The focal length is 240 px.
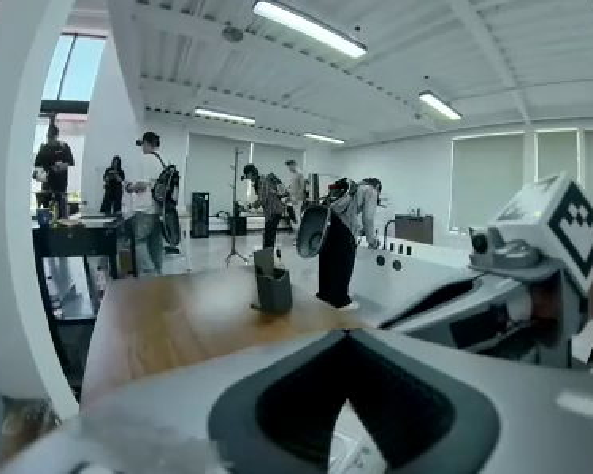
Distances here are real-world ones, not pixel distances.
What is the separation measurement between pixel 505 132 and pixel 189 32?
505.3 cm

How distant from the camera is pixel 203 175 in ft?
16.956

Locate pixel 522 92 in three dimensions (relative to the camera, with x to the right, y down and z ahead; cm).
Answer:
(324.8, -205.0, 214.1)

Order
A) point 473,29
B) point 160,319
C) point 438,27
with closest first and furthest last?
1. point 160,319
2. point 473,29
3. point 438,27

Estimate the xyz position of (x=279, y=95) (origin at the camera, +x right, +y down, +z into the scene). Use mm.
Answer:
(-362, -2495, 3838)

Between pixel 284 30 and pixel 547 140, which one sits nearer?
pixel 284 30

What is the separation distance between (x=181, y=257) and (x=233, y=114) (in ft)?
9.004

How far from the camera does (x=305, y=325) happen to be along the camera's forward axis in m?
0.593

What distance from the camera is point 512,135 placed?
2.968 metres

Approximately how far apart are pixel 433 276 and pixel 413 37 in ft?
8.187

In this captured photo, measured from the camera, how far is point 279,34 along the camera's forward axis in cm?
212.7

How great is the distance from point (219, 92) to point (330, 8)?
2.701 m

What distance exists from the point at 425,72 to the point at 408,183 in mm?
2403

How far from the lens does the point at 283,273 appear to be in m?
0.697

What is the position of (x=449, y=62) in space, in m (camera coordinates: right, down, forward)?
(1.829, -2.132, 2.079)

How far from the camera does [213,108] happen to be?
4.191 m

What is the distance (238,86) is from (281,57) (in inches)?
58.86

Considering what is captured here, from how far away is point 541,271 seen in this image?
10.1 cm

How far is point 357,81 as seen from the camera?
2924 millimetres

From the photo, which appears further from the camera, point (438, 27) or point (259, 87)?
point (259, 87)

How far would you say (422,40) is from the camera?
182.7cm

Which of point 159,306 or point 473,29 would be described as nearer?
point 159,306

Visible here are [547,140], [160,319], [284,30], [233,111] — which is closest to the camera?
[160,319]
